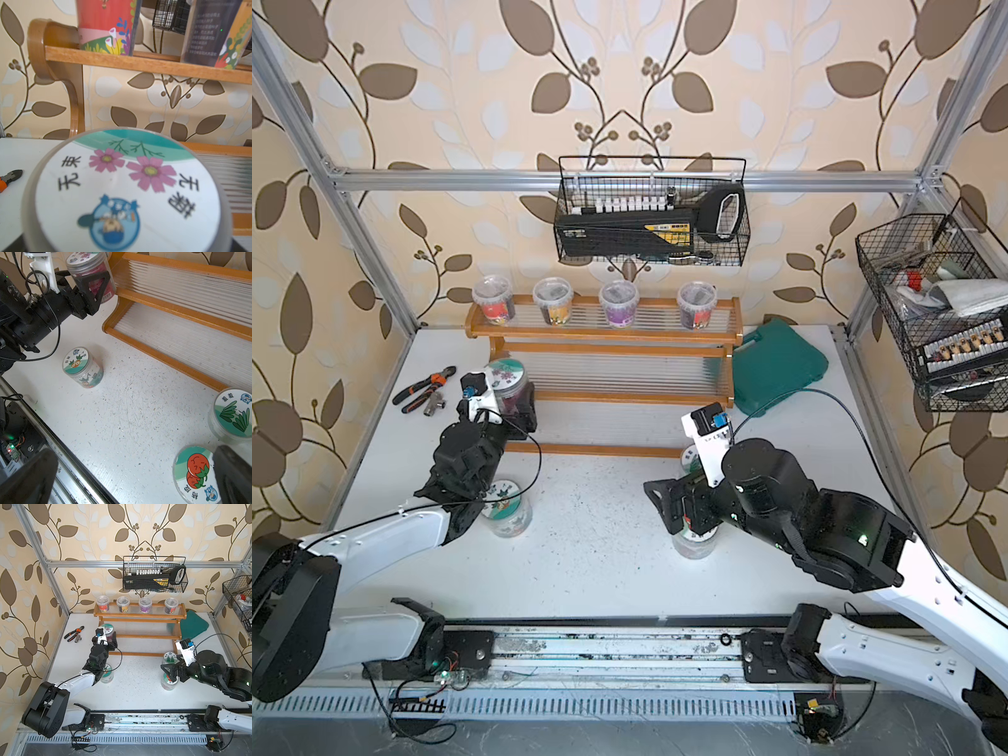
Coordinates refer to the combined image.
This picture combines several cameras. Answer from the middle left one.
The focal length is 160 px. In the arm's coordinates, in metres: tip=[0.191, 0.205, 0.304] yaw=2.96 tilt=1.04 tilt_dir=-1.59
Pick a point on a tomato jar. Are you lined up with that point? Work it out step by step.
Tomato jar: at (195, 472)
Where the gripper would land if it went straight down: (170, 469)
Gap right in the image ≈ 0.045 m
Gap up in the image ≈ -0.005 m
Image right, in the arm's axes = (cos(yaw), sin(yaw)) = (cos(2.96), sin(2.96)) = (-0.984, 0.181)
Image up, in the arm's axes = (-sin(yaw), cos(yaw)) = (-0.181, -0.984)
Move = gap right · image right + gap up · image up = 0.045 · (-0.984, 0.181) + (-0.005) · (-0.181, -0.984) = (-0.043, 0.013) m
Target = tip + move = (0.191, 0.205) + (-0.043, 0.013) = (0.148, 0.218) m
Length of the move = √((-0.043)² + 0.013²) = 0.045 m
Lined up (within 0.02 m)? 0.045 ≥ 0.02, so no
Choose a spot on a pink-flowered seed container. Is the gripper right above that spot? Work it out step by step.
Pink-flowered seed container: at (84, 255)
Where the gripper would land if it went straight down: (170, 469)
Gap right in the image ≈ -0.114 m
Gap up in the image ≈ 0.352 m
Image right, in the arm's axes = (cos(yaw), sin(yaw)) = (cos(2.96), sin(2.96)) = (-0.984, 0.181)
Image up, in the arm's axes = (-sin(yaw), cos(yaw)) = (-0.181, -0.984)
Move = gap right · image right + gap up · image up = -0.114 · (-0.984, 0.181) + 0.352 · (-0.181, -0.984) = (0.048, -0.367) m
Target = tip + move = (0.191, 0.205) + (0.048, -0.367) = (0.239, -0.162) m
Length of the move = √(0.048² + (-0.367)²) = 0.370 m
Lined up (within 0.02 m)? 0.370 ≥ 0.02, so no
